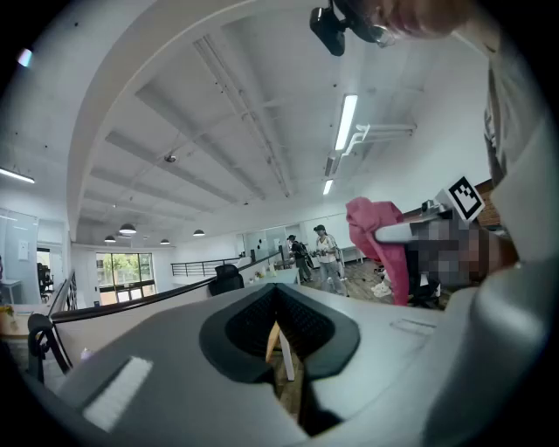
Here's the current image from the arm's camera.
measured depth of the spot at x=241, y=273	191.1 cm
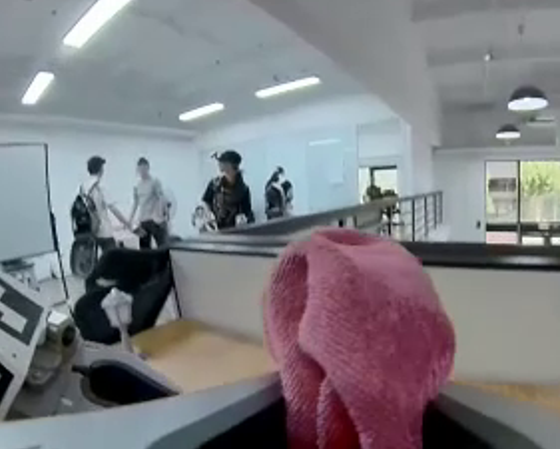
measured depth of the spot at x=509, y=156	541.9 cm
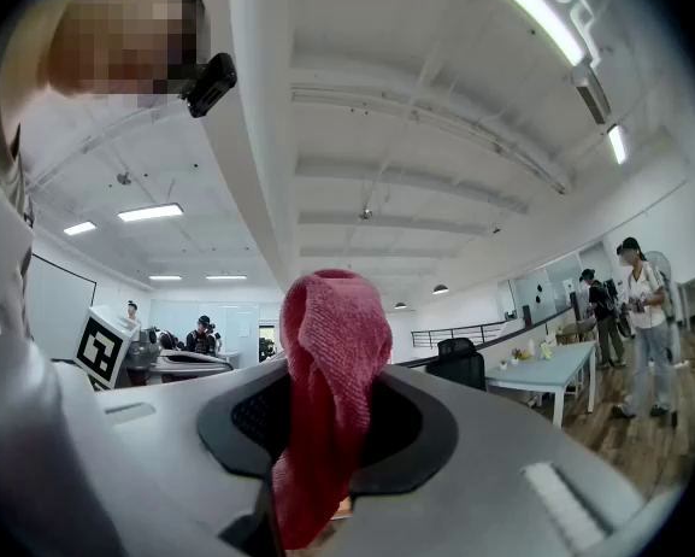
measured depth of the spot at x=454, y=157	239.8 cm
